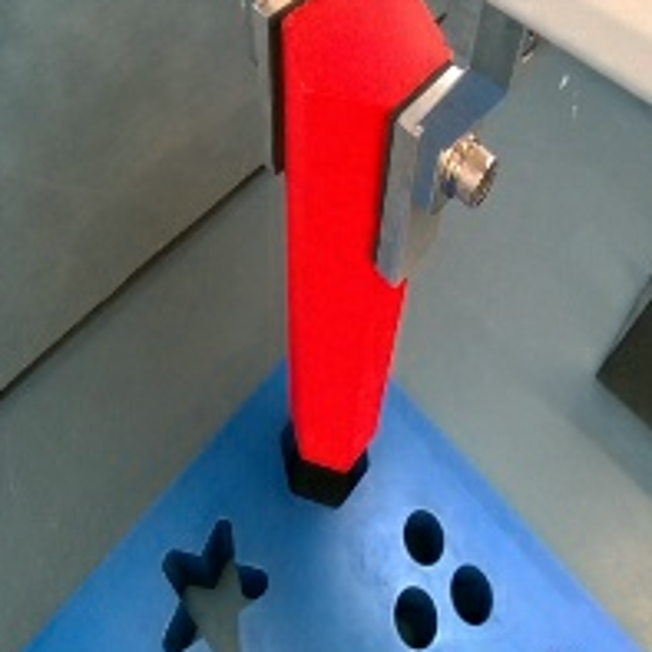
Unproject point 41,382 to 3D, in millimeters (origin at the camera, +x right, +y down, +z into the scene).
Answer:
(-177, 26, 316)

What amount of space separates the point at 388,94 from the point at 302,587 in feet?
0.562

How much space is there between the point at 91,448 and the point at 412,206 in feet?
0.827

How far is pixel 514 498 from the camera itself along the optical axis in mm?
303

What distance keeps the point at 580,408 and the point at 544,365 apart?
0.095ft

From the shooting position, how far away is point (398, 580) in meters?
0.232

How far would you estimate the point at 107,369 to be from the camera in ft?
1.058

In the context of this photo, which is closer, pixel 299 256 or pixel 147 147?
pixel 299 256

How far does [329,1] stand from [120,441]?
0.240m

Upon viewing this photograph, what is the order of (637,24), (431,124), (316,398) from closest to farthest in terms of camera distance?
1. (637,24)
2. (431,124)
3. (316,398)

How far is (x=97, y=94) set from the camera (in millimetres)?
323

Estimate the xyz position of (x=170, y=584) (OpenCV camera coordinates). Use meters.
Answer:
(-0.071, 0.089, 0.238)

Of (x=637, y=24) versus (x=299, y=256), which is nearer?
(x=637, y=24)

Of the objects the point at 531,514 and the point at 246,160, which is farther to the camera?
the point at 246,160

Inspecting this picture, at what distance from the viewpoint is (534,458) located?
12.36 inches

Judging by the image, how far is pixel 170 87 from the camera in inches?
13.83

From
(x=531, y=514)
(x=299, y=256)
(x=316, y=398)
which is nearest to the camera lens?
(x=299, y=256)

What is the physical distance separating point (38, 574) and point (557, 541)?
0.281 meters

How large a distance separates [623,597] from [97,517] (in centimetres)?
28.6

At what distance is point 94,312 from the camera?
0.339 meters

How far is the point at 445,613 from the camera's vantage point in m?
0.227

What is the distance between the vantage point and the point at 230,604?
26.7cm

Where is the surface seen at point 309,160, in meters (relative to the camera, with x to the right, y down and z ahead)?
(-0.004, -0.030, 0.124)
